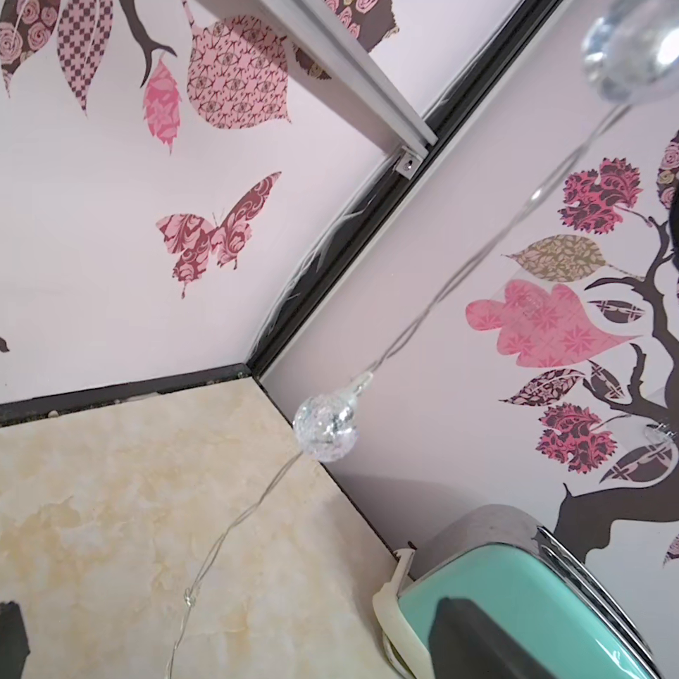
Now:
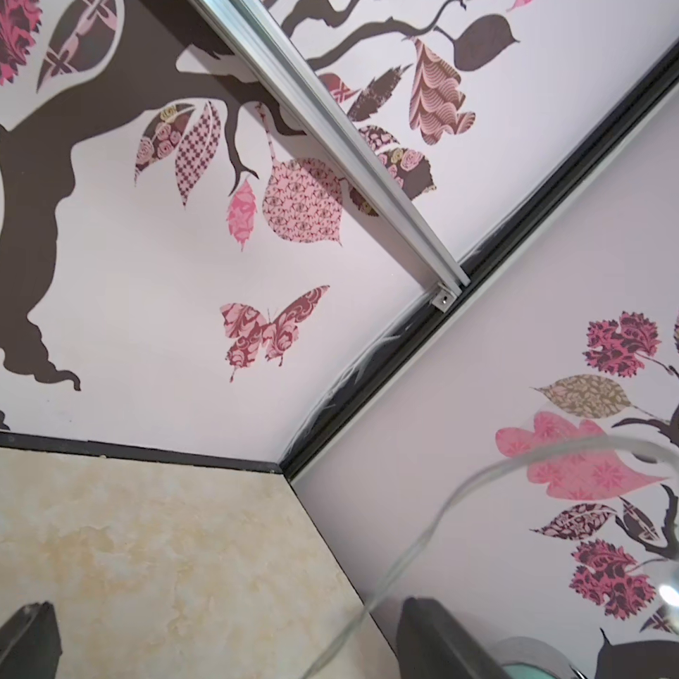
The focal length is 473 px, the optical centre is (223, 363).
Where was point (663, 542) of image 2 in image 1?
[628, 399]
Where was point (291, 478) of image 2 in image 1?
[261, 375]
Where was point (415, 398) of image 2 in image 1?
[381, 278]
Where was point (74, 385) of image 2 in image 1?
[0, 347]
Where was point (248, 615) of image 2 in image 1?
[232, 542]
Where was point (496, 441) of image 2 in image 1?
[467, 315]
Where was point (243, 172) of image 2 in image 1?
[154, 50]
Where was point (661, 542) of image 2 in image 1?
[626, 399]
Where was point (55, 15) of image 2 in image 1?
out of view
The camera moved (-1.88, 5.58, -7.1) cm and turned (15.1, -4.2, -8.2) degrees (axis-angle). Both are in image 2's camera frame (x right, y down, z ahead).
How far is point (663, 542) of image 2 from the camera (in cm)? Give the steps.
In image 1: (628, 399)
Lens distortion: small, but non-square pixels can throw off triangulation
Depth ≈ 58.2 cm
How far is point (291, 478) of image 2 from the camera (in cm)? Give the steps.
In image 1: (261, 375)
Lens distortion: small, but non-square pixels can throw off triangulation
Depth ≈ 91.8 cm
